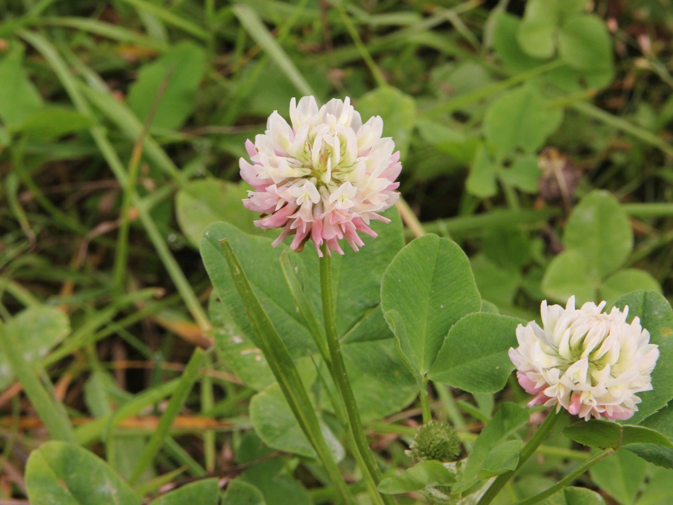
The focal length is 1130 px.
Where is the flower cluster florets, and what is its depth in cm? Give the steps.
Location: (322, 174)
Opposite edges: (248, 182), (401, 165)
Span in pixels = √((401 - 248)² + (182 - 165)²) = 154 px
Actual span ≈ 2.2 cm
Depth = focal length × actual span / span in pixels = 1130 × 2.2 / 154 = 16.1 cm
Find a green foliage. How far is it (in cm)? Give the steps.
Location: (426, 296)
Opposite edges: (414, 372), (439, 237)
Span in pixels = √((439 - 414)² + (372 - 237)²) = 137 px
Actual span ≈ 2.2 cm
Depth = focal length × actual span / span in pixels = 1130 × 2.2 / 137 = 18.1 cm
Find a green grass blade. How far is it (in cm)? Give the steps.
Location: (170, 413)
Opposite edges: (132, 483), (202, 351)
Span in pixels = √((202 - 132)² + (483 - 351)²) = 149 px
Actual span ≈ 2.8 cm
Depth = focal length × actual span / span in pixels = 1130 × 2.8 / 149 = 21.2 cm
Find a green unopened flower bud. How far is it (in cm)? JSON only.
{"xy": [436, 442], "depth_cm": 17.4}
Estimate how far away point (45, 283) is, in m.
0.303
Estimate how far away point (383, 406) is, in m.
0.211
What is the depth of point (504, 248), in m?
0.297
